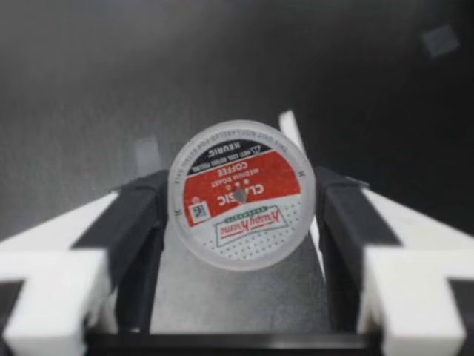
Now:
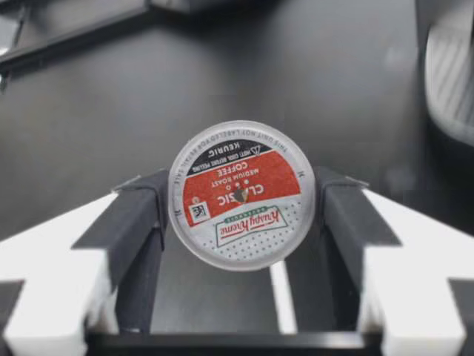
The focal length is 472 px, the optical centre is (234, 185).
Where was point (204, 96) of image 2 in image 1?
out of view
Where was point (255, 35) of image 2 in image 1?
out of view
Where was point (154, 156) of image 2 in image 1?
[135, 42]
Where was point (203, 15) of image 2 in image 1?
out of view
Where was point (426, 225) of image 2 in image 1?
on the gripper
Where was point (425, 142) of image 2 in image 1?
out of view
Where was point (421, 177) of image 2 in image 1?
[467, 35]
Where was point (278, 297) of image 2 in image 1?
hidden
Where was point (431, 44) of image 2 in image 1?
out of view
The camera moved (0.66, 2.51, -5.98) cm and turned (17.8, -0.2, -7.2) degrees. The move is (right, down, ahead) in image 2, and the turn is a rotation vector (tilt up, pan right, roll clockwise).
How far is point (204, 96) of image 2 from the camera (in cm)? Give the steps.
In image 1: out of view, so can't triangulate
Depth by eye ≈ 49.1 cm
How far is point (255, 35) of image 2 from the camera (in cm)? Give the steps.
In image 1: out of view, so can't triangulate
Depth by eye ≈ 52.6 cm
